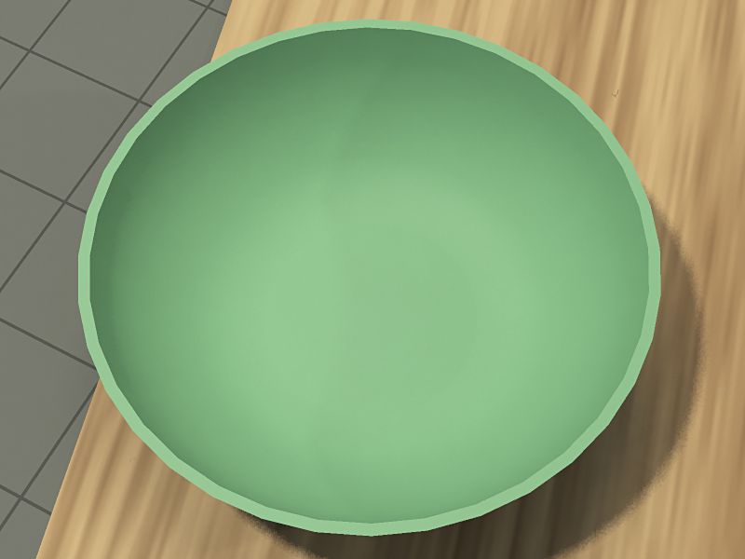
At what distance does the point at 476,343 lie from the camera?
38.7cm

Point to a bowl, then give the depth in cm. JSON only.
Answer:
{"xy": [369, 277], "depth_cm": 39.7}

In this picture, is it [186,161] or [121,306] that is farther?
[186,161]

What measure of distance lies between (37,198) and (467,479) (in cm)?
15.8

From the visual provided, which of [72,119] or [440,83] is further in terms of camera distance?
[72,119]

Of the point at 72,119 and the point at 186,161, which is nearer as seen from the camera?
the point at 186,161

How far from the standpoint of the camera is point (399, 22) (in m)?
0.391

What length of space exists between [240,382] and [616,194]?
0.374ft

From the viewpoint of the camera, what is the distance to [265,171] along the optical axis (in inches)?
15.88

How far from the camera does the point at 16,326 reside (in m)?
0.397

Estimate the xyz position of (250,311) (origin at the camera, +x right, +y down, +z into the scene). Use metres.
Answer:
(-0.035, 0.009, 0.392)

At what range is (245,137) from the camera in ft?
1.309

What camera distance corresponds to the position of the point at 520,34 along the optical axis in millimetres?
441

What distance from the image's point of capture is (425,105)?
40.3cm

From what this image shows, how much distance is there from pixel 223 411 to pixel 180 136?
7.8cm

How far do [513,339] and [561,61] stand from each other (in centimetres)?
10.0

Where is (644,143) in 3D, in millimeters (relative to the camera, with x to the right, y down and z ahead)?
(83, -41, 422)

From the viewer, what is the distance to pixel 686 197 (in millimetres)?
413
